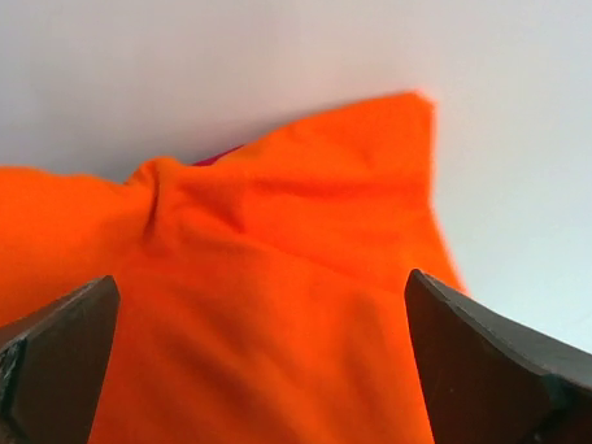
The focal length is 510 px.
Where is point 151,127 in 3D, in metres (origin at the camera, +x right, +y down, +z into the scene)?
(-0.062, -0.040, 0.215)

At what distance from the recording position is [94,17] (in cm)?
17.3

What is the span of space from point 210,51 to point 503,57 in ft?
0.354

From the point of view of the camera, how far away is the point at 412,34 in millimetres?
183

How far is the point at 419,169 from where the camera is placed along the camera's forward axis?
0.212 metres

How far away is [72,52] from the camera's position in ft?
0.603

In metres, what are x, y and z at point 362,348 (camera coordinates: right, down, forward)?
(0.023, 0.043, 0.174)

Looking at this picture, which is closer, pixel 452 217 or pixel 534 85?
pixel 534 85

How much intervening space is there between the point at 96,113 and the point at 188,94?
4.1 centimetres

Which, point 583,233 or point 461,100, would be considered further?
point 583,233

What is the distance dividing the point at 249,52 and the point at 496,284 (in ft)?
0.742

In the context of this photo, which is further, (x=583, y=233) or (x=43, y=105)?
(x=583, y=233)

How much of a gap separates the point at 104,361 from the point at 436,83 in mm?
155

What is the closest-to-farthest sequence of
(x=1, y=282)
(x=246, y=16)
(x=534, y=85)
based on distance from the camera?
(x=1, y=282) < (x=246, y=16) < (x=534, y=85)

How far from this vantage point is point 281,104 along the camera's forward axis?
20.7 cm

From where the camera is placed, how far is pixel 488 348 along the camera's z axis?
0.319ft

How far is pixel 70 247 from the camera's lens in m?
0.156

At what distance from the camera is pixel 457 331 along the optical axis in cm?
11.3

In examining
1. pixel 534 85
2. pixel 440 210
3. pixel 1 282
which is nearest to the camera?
pixel 1 282

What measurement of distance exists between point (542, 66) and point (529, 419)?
0.154m

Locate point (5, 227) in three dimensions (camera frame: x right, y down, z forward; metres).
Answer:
(-0.085, 0.002, 0.144)

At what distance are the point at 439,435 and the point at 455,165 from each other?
0.143 m

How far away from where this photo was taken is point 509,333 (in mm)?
101
